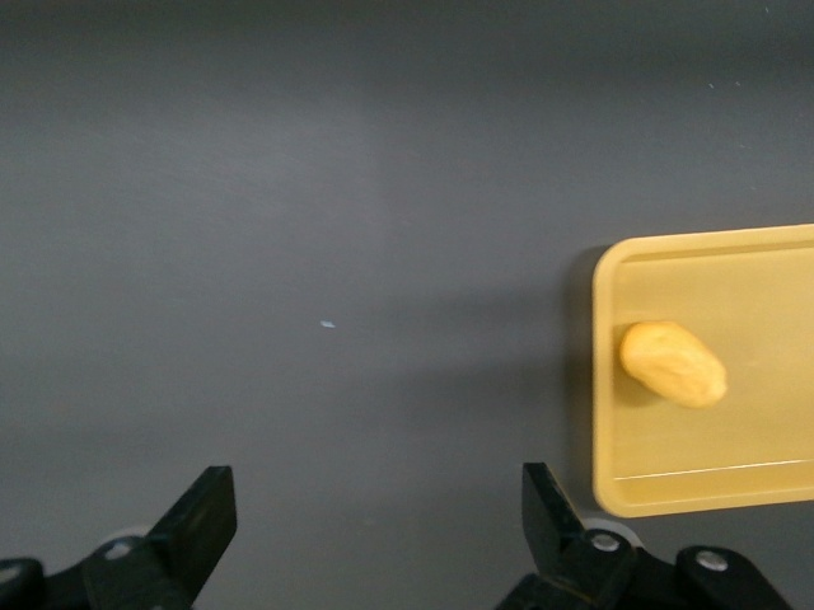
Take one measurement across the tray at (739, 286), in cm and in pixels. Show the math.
True span: about 25.9 cm
Opposite edges: (703, 234), (703, 508)
Span in pixels = 508 - 234 = 274 px
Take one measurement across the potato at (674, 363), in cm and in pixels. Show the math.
True span: about 5.9 cm
Opposite edges: (655, 391), (695, 335)
Span in pixels = sqrt((695 - 655)^2 + (391 - 335)^2) = 69 px
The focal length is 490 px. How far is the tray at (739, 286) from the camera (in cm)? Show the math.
Depth = focal length * true span / span in pixels = 490 * 25.9 / 274 = 46.3 cm
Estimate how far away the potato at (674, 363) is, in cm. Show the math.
Depth = focal length * true span / span in pixels = 490 * 5.9 / 69 = 41.9 cm
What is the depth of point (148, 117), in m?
0.409
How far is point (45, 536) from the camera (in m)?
0.476
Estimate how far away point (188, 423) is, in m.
0.461
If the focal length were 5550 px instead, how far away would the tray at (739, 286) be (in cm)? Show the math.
Depth = focal length * true span / span in pixels = 5550 * 25.9 / 274 = 524.6 cm
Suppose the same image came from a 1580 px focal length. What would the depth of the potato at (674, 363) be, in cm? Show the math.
Depth = focal length * true span / span in pixels = 1580 * 5.9 / 69 = 135.1 cm
